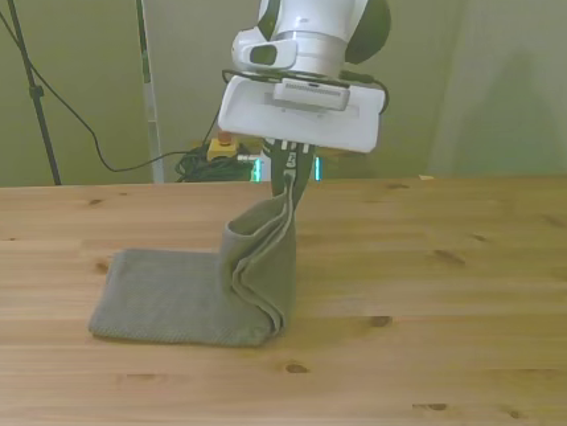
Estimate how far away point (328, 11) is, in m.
0.602
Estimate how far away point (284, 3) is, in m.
0.652
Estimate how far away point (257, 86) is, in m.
0.635
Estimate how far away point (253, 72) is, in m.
0.624
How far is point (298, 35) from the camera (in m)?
0.612
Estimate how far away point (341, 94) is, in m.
0.637
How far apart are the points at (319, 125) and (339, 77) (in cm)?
6.0
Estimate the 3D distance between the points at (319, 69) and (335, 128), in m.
0.077
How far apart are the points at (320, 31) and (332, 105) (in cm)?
8.9
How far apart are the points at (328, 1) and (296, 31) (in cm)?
4.7
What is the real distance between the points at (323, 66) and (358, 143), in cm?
10.6
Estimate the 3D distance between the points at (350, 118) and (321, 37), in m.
0.104
